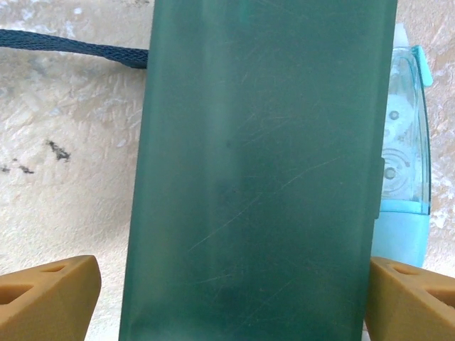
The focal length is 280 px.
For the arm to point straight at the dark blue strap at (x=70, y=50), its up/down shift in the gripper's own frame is sixty-five millimetres up.
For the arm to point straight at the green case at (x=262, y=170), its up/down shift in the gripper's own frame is thirty-seven millimetres up.
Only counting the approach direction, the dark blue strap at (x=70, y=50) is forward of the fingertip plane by forty-eight millimetres.
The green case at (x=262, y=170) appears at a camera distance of seventy-eight millimetres.
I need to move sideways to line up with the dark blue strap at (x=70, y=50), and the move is sixty-two millimetres left.
